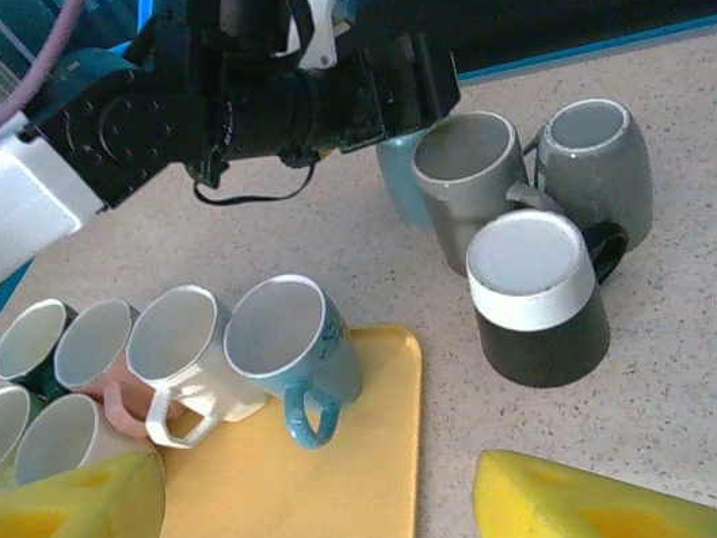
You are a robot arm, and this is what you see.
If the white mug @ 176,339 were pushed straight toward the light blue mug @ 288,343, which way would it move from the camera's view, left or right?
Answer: right
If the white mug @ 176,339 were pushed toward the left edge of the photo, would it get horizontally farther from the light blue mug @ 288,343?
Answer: yes
